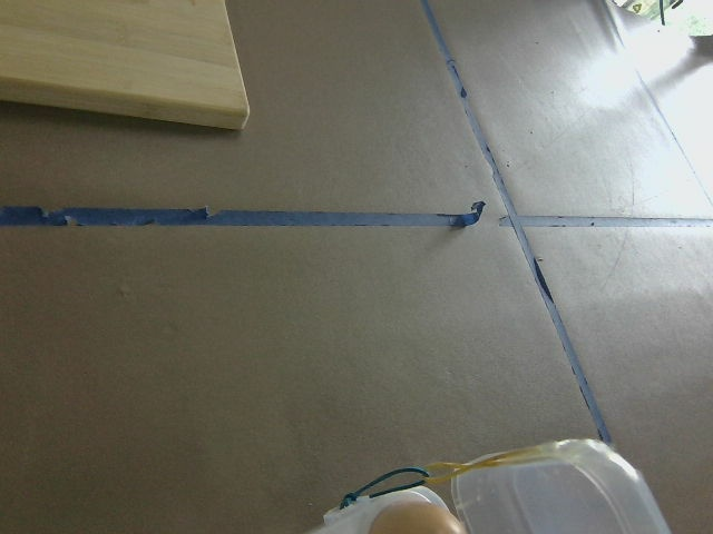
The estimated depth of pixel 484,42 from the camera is 55.3 cm.
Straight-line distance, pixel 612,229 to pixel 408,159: 24.8 cm.
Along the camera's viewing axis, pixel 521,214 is 45.4 cm out.
